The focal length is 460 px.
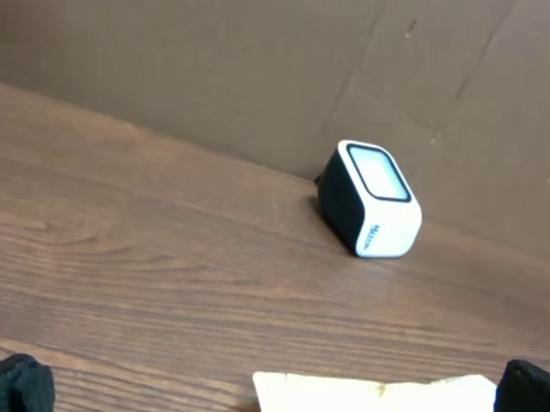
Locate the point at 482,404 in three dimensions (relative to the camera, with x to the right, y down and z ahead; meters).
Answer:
(0.136, 0.130, 0.300)

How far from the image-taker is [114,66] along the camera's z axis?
1.903ft

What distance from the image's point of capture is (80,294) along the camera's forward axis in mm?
323

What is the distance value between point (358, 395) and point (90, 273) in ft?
0.695

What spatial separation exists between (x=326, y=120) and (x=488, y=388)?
397 mm

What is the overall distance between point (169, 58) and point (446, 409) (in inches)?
19.26

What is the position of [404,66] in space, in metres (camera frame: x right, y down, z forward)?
(0.162, -0.176, 0.589)

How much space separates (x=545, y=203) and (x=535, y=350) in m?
0.284

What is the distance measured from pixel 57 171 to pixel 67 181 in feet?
0.068

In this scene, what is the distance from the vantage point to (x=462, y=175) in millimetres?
664

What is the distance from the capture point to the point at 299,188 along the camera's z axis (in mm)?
618

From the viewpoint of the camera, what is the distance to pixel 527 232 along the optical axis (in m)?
0.713

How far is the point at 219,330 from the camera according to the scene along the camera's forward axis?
13.56 inches

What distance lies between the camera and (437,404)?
0.290m

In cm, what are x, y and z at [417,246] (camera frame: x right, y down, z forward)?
(18.3, 5.3, 60.0)

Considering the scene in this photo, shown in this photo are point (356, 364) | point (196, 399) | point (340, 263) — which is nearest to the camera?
point (196, 399)

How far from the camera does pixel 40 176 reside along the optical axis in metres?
0.426

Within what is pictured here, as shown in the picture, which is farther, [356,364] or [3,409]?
[356,364]

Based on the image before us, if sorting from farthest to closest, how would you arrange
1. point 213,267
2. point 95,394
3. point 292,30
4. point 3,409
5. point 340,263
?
point 292,30 → point 340,263 → point 213,267 → point 95,394 → point 3,409

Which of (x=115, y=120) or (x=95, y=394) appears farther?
(x=115, y=120)

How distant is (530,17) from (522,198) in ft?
0.827

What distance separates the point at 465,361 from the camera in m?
0.424

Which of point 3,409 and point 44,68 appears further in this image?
point 44,68
